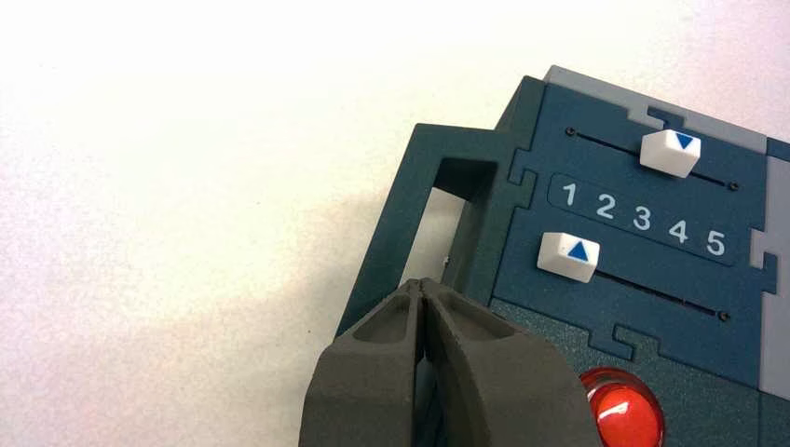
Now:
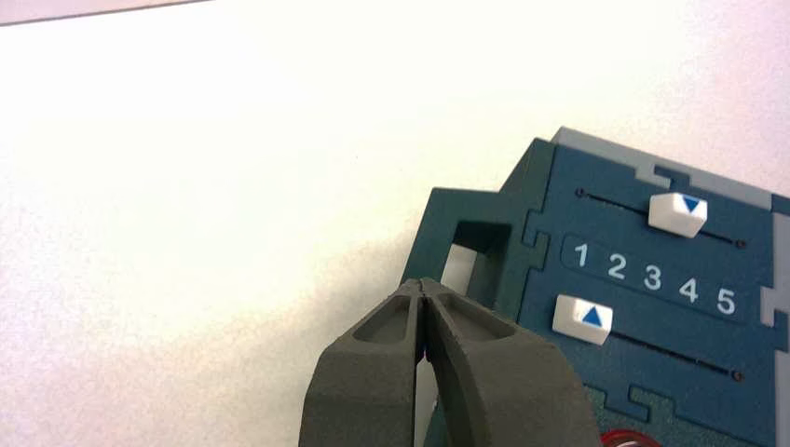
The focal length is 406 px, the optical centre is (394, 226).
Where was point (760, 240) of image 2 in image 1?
[753, 183]
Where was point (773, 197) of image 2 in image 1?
[768, 141]
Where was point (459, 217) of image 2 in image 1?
[443, 154]
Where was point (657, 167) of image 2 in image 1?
[650, 108]
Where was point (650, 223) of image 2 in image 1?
[642, 162]
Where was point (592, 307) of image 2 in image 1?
[579, 242]
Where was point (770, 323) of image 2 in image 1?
[760, 265]
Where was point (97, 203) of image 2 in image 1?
[69, 151]
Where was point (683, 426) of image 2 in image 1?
[667, 364]
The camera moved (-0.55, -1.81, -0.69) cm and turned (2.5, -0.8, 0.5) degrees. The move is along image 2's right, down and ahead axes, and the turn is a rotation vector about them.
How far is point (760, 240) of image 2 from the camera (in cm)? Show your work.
Match in image 1: (753, 183)
Lens distortion: small
Corrected for the turn = (753, 183) rotated by (-2.5, 0.8, -0.5) degrees = (761, 197)
Disparity in y = 197 − 240 = -43 px
Pixels from centre = 197 − 226 = -29 px
Depth = (focal length × move down − pixels from centre × move ahead) / disparity = (406 × (-1.81) − (-29) × (-0.69)) / (-43) = (-734.86 − 20.01) / (-43) = -754.87 / (-43) = 17.6 cm
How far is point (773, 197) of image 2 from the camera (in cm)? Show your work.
Match in image 1: (768, 141)
Lens distortion: small
Corrected for the turn = (768, 141) rotated by (-2.5, 0.8, -0.5) degrees = (775, 155)
Disparity in y = 155 − 197 = -42 px
Pixels from centre = 155 − 226 = -71 px
Depth = (focal length × move down − pixels from centre × move ahead) / disparity = (406 × (-1.81) − (-71) × (-0.69)) / (-42) = (-734.86 − 48.99) / (-42) = -783.85 / (-42) = 18.7 cm
